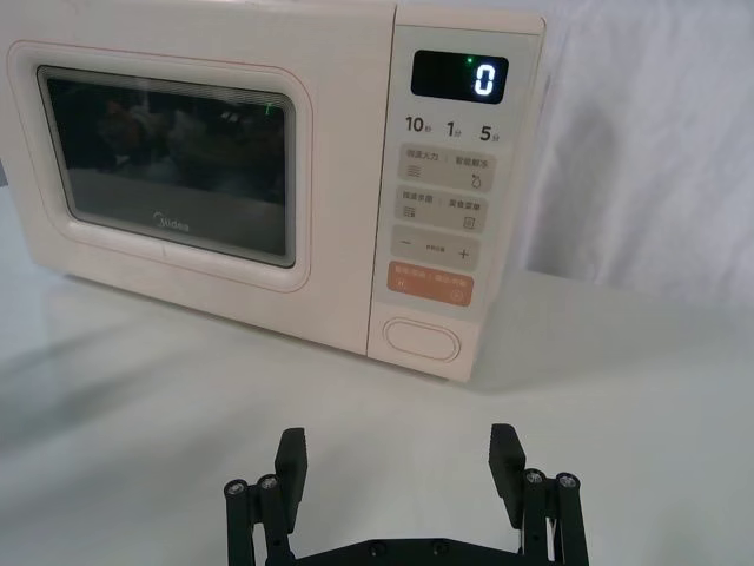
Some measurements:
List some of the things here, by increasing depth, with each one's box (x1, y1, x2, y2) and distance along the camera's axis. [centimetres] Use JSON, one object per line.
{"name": "white microwave oven", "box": [0, 0, 544, 381], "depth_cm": 30.5}
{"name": "white curtain", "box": [515, 0, 754, 304], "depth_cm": 55.5}

